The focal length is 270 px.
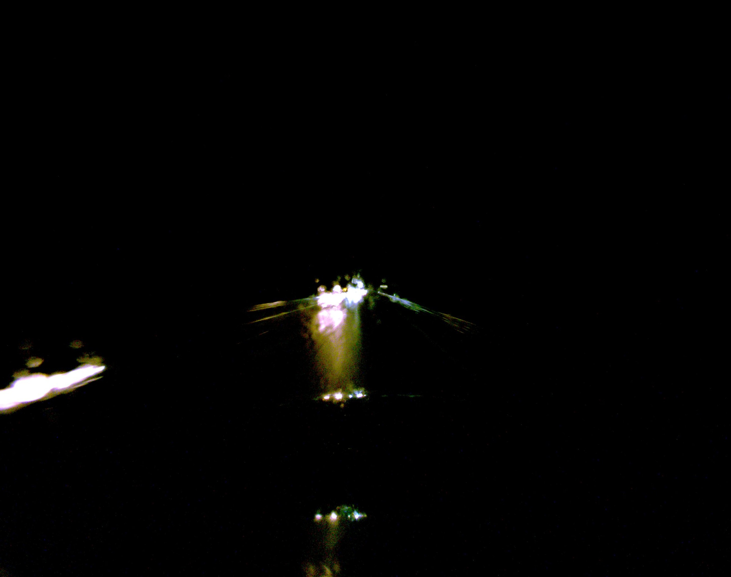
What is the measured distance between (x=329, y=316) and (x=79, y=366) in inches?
844

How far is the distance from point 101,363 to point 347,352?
4.55 meters

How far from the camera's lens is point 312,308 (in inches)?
900

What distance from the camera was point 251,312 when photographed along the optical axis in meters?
5.90

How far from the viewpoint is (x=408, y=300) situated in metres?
30.5

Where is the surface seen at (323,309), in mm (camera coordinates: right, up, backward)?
(-4120, -1983, -24032)

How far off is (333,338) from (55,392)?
20.7ft

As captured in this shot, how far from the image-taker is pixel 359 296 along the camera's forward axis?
5321cm

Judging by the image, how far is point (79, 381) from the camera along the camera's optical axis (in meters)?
2.66

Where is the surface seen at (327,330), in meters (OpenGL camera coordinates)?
(-1.61, -1.61, -10.31)

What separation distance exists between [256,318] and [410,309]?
13186mm

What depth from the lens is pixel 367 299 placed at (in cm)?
7885

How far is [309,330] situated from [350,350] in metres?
3.63

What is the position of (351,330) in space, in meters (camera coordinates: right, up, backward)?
(-0.70, -1.61, -10.19)

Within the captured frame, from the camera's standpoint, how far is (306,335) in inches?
365

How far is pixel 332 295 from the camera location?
24.2 m

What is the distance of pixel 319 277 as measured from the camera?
36382mm
